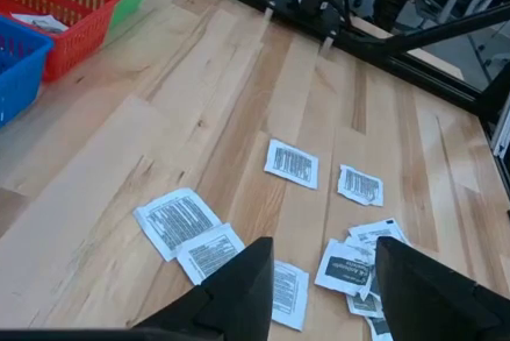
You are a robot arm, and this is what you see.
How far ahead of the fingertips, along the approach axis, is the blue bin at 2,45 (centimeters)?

21.9 centimeters

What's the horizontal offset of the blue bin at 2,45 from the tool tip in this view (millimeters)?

Left by 241 millimeters

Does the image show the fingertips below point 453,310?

No

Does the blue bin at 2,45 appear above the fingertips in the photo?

Yes

